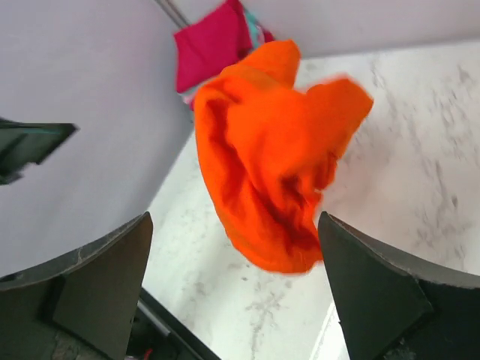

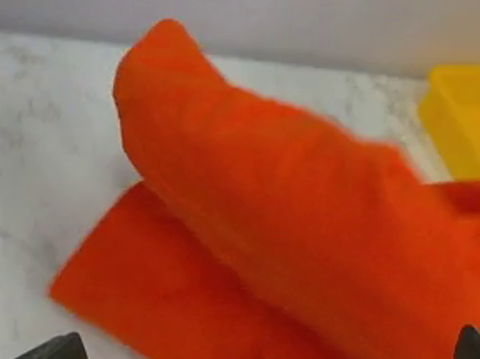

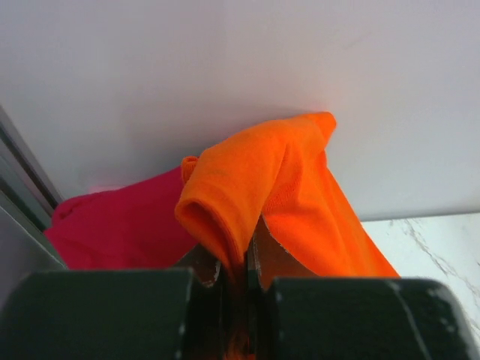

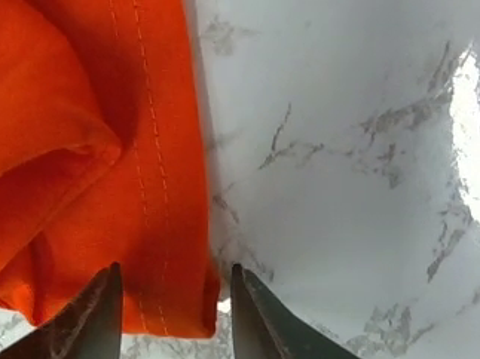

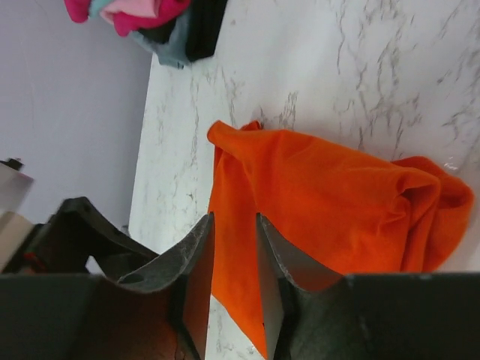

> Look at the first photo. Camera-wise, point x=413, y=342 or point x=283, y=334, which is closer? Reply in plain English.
Point x=413, y=342 is closest.
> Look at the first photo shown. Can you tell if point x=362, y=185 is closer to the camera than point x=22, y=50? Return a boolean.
True
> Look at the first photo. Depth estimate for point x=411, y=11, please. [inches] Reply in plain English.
Roughly 21.1in from the viewpoint.
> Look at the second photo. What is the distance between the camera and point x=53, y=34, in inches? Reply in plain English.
It's 27.4in away.
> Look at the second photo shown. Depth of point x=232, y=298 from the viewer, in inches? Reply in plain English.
Roughly 21.0in from the viewpoint.
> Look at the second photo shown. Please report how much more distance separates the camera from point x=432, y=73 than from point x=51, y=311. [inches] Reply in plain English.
Looks like 10.4in.
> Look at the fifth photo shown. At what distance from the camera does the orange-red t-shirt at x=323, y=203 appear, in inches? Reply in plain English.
Maybe 8.0in.
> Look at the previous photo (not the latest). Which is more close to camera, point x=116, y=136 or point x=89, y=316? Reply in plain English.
Pretty sure it's point x=89, y=316.
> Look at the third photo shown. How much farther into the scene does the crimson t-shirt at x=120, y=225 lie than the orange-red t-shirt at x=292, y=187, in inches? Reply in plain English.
The crimson t-shirt at x=120, y=225 is farther by 1.3in.
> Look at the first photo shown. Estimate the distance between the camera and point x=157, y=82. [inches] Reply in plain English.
Looks like 33.8in.
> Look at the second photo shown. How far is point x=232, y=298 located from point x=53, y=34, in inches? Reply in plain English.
roughly 13.6in
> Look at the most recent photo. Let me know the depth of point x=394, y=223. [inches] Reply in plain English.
It's 6.6in away.
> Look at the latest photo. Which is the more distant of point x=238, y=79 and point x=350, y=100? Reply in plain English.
Looks like point x=238, y=79.
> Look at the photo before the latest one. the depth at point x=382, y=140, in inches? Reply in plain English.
The camera is 5.2in from point x=382, y=140.
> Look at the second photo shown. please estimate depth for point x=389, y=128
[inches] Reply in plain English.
Around 30.9in.
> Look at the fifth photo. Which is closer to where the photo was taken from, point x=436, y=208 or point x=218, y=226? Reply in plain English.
Point x=436, y=208 is closer.
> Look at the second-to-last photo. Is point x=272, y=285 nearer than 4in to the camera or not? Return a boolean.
False
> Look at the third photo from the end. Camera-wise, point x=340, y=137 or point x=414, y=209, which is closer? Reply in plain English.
Point x=340, y=137 is nearer.
